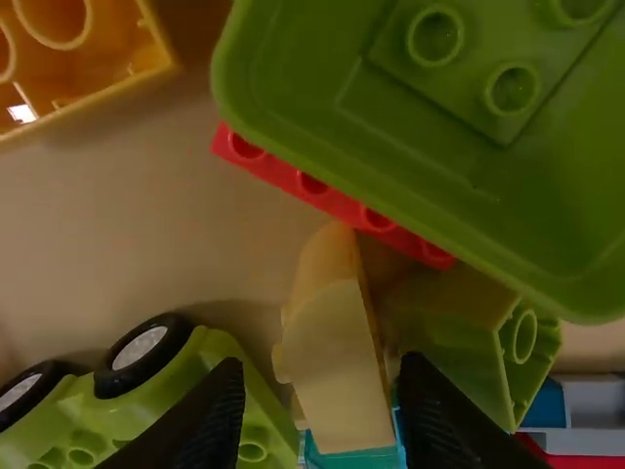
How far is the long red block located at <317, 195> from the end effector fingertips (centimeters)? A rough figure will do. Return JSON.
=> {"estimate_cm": 5}
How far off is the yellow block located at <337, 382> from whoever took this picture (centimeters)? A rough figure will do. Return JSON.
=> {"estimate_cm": 9}
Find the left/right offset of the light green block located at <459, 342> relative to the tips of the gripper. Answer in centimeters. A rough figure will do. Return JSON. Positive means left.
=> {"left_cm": -3}
